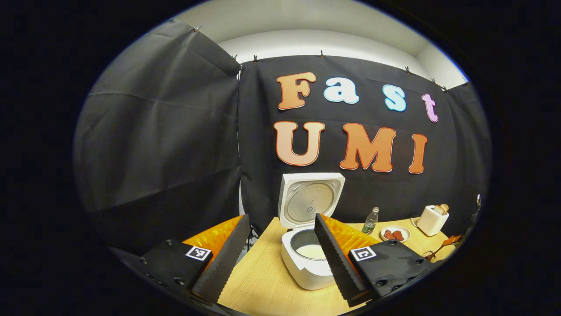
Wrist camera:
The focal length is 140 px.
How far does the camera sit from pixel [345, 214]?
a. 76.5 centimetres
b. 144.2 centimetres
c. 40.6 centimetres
a. 76.5 centimetres

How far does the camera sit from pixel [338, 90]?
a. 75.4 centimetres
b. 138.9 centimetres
a. 75.4 centimetres

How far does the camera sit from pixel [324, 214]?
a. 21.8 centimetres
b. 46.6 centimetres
b. 46.6 centimetres

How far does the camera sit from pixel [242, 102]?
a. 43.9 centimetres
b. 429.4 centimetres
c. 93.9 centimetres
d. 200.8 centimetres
c. 93.9 centimetres

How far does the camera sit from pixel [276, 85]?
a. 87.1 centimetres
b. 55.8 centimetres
a. 87.1 centimetres

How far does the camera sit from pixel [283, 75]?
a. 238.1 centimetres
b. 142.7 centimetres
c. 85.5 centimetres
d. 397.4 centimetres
c. 85.5 centimetres

